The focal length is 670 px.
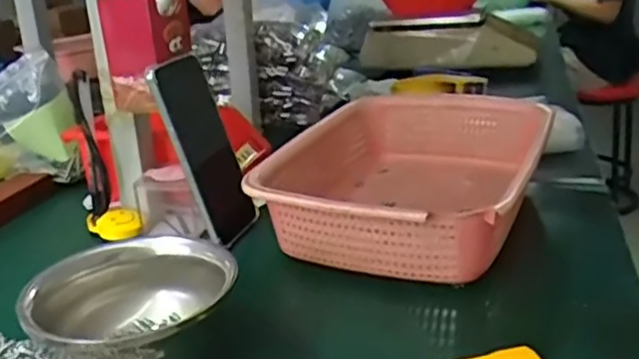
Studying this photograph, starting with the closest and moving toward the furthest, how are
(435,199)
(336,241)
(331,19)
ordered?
(336,241)
(435,199)
(331,19)

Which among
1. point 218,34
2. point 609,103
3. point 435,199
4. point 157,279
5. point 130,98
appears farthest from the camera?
point 609,103

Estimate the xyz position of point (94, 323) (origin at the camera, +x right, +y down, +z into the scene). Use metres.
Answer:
(-0.140, 0.090, 0.416)

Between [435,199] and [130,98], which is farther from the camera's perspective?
[435,199]

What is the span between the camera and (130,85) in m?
0.571

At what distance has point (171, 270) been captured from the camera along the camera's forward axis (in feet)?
1.457

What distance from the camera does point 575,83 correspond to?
7.837 feet

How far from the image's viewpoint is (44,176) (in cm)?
73.4

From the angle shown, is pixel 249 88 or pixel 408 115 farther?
pixel 249 88

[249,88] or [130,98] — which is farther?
[249,88]

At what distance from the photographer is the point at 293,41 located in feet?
2.882

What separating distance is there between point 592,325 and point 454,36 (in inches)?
34.20

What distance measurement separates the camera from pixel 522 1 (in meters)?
2.152

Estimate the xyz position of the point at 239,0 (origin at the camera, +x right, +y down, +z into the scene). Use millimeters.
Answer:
(-101, -227, 843)

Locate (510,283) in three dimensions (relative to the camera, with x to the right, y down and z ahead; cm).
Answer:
(14.2, 7.7, 49.5)

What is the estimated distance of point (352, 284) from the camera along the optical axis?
0.522 metres

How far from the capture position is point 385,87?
3.376 ft

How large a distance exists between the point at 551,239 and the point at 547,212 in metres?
0.067

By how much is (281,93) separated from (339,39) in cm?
76.1

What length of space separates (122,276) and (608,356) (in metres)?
0.314

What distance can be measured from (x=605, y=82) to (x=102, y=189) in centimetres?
236.3

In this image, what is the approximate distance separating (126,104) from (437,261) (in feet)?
0.970

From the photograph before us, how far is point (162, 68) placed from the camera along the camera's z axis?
0.557 m
